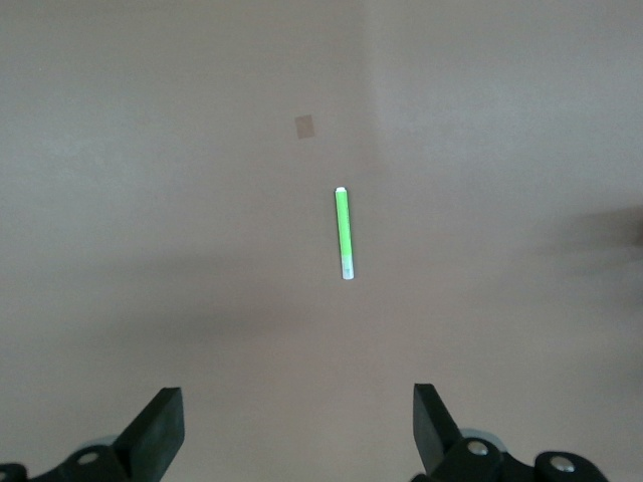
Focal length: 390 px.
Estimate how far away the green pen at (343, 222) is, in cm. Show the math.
True size ≈ 13.4 cm
Opposite edges: (340, 187), (348, 279)
Size in pixels = √((348 - 340)² + (279 - 187)²) = 92 px
Depth = focal length × true size / size in pixels = 390 × 13.4 / 92 = 56.8 cm
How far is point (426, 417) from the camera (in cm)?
12.8
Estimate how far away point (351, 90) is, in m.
0.533
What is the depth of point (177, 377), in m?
0.602
